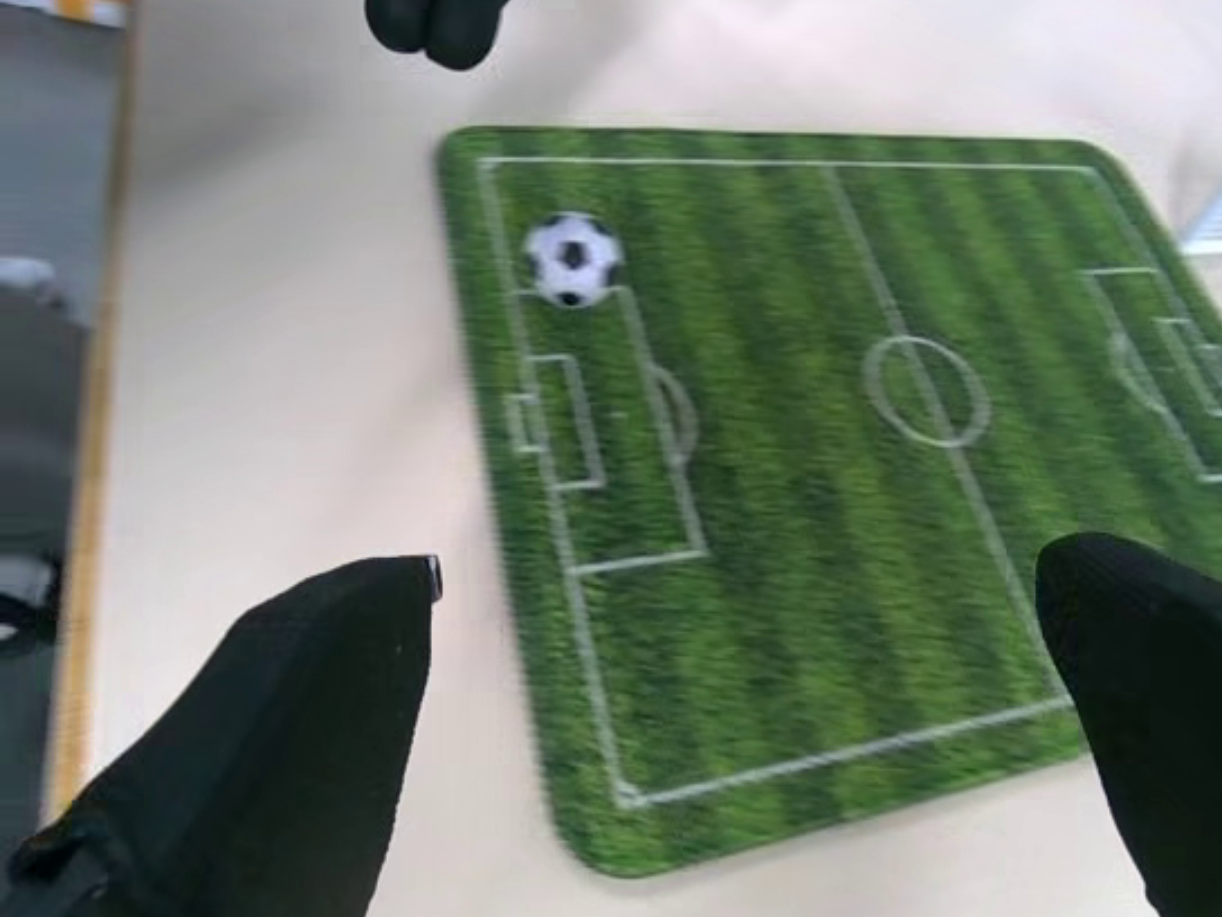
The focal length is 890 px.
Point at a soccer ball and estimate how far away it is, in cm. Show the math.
Pixel: (571, 252)
Edges: (562, 214), (588, 303)
Size in pixels = √((588 − 562)² + (303 − 214)²) = 93 px
True size ≈ 2.2 cm
Depth = focal length × true size / size in pixels = 890 × 2.2 / 93 = 21.1 cm
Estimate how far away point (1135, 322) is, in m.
0.28
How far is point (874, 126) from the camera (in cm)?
30.0
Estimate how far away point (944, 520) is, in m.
0.22
